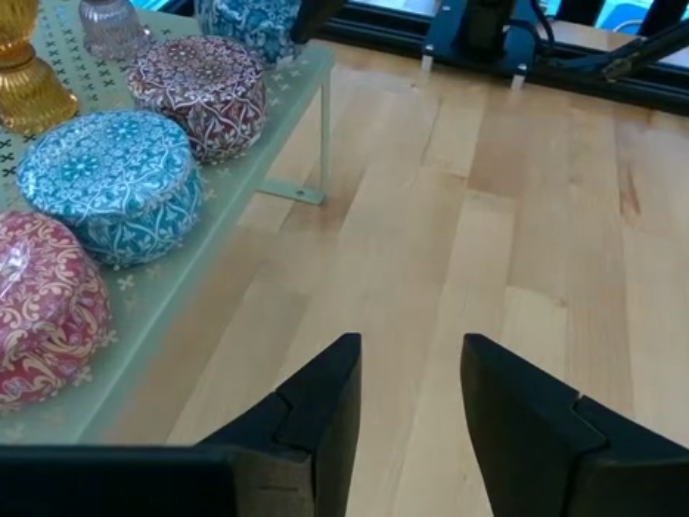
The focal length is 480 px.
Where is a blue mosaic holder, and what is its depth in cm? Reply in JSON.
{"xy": [106, 172], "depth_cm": 17.6}
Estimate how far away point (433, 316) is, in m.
0.362
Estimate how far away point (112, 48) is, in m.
0.292
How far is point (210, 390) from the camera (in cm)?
31.4
